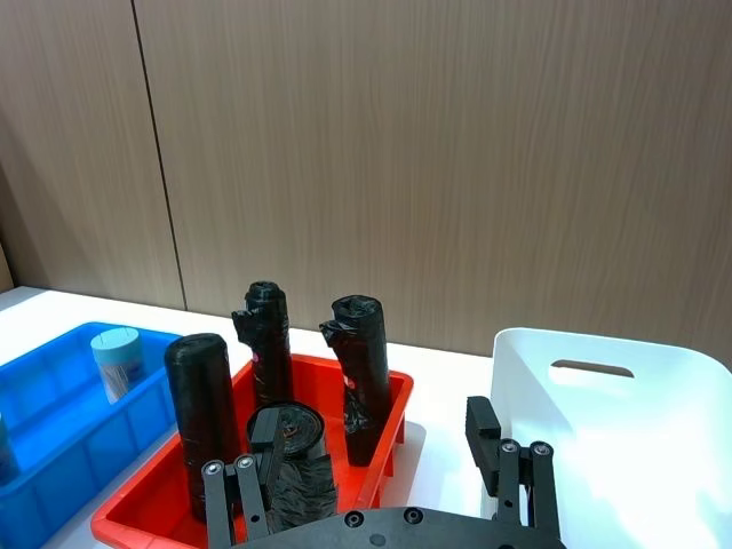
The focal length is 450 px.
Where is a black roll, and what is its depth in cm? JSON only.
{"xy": [197, 359], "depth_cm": 32.5}
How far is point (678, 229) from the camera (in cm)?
50.6
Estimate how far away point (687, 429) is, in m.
0.421
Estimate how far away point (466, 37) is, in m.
0.500
